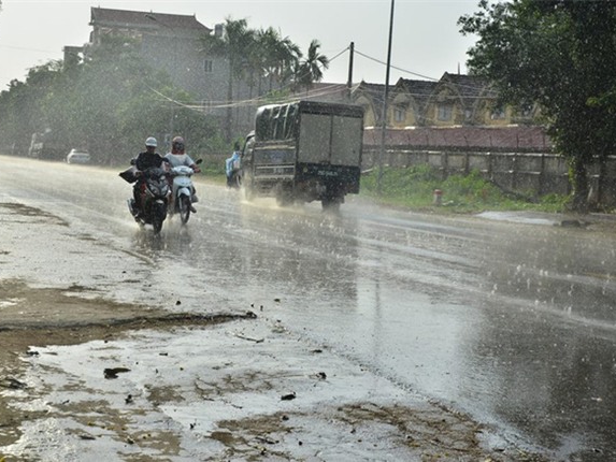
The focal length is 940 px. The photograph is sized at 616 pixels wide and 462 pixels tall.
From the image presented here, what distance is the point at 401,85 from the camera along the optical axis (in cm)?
7664

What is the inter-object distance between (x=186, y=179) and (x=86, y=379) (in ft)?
46.4

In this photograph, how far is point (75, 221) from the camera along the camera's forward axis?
2025 cm

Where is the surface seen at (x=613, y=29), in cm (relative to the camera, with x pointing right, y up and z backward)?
(871, 575, -2701)

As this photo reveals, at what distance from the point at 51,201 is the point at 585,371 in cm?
2247

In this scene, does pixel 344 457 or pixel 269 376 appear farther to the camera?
pixel 269 376

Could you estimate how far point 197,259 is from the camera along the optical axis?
14071 mm

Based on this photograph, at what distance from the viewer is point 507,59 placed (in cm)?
3009

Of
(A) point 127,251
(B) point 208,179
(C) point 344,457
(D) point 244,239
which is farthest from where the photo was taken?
(B) point 208,179

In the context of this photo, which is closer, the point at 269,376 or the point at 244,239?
the point at 269,376

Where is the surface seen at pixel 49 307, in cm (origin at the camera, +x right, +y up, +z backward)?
(-245, -73, -895)

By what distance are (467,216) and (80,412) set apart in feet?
89.2

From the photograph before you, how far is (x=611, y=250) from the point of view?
1955cm

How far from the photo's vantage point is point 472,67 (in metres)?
31.3

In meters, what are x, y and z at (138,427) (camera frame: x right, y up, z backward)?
(-0.95, -1.10, -5.27)

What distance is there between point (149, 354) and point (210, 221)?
49.0ft

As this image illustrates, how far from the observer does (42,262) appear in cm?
1264

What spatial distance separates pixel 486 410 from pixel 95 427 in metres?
2.43

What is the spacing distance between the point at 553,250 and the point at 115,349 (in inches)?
504

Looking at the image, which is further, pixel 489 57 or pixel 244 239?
pixel 489 57

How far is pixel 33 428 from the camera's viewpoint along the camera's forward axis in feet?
16.8

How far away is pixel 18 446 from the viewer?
4791 millimetres

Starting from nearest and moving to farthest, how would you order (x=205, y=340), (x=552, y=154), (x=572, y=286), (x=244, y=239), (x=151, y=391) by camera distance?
(x=151, y=391), (x=205, y=340), (x=572, y=286), (x=244, y=239), (x=552, y=154)
